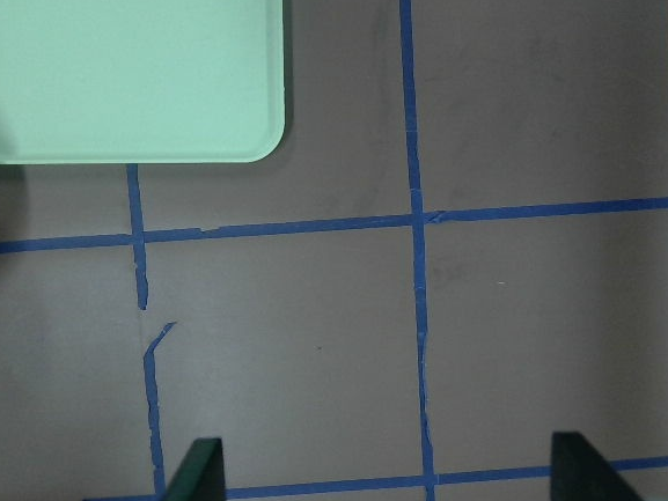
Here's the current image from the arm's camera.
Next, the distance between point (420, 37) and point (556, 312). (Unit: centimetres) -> 26.9 centimetres
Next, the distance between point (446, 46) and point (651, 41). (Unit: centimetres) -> 17.8 centimetres
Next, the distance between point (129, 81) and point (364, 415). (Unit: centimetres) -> 35.5 centimetres
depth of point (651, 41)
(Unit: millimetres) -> 459 millimetres
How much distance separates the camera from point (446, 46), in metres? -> 0.459 metres
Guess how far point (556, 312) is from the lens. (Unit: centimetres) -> 47.7 centimetres
